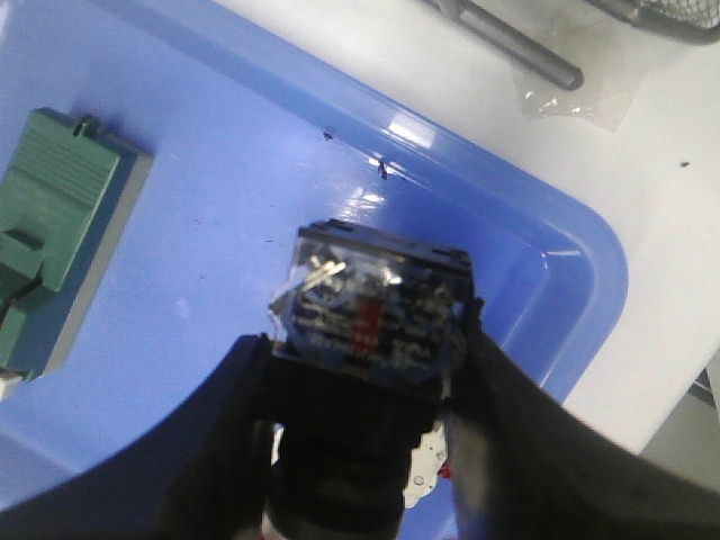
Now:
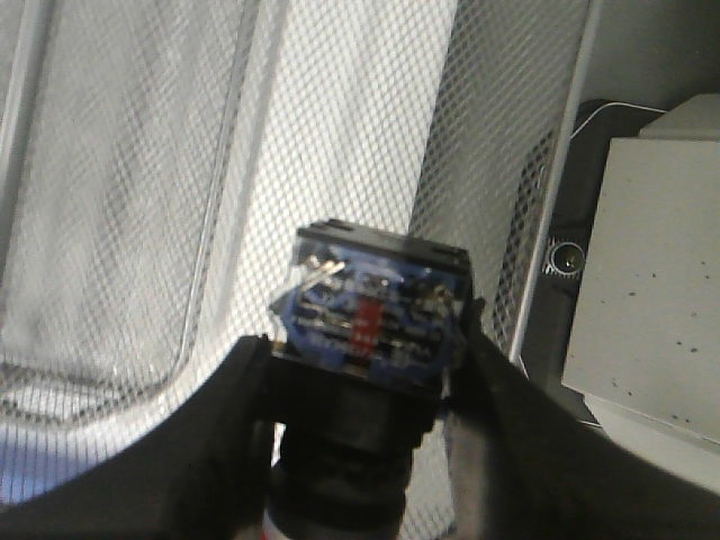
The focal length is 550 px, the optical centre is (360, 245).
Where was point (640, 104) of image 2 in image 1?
out of view
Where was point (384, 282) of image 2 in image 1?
moved
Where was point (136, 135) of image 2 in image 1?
out of view
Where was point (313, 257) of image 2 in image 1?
moved
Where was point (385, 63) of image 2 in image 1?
out of view
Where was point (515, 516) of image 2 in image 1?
on the gripper
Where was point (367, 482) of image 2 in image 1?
moved
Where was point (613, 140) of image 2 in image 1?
out of view
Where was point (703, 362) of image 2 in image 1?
out of view
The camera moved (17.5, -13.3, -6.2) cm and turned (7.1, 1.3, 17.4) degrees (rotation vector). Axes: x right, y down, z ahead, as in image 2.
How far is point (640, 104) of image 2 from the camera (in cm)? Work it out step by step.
Match in image 1: out of view, so can't triangulate
Depth ~ 96.8 cm
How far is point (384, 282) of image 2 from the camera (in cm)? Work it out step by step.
Match in image 1: it moved, so can't triangulate
Depth ~ 10.6 cm
